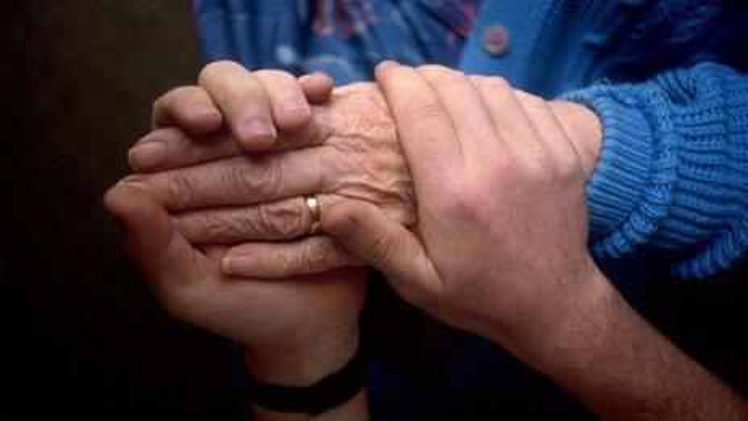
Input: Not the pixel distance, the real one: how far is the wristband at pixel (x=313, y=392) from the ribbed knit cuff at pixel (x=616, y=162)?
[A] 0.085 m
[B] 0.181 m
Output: B
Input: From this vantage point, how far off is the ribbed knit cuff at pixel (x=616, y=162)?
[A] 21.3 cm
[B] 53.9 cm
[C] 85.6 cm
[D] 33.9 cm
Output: D
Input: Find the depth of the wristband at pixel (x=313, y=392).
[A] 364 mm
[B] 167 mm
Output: A
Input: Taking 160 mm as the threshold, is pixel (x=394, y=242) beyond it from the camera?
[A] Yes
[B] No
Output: A
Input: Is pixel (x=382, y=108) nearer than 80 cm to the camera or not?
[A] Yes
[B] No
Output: A
